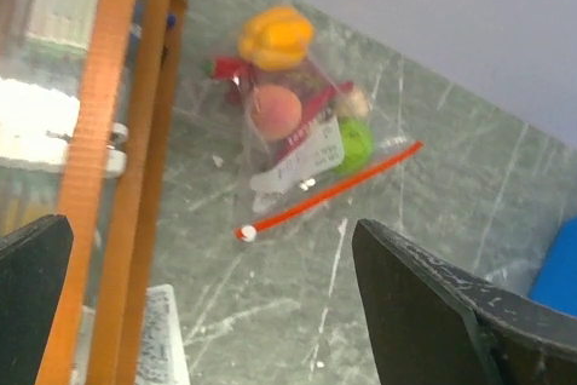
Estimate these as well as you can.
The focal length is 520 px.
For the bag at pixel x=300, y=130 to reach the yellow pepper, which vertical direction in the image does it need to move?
up

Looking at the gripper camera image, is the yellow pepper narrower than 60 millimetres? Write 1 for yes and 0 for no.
0

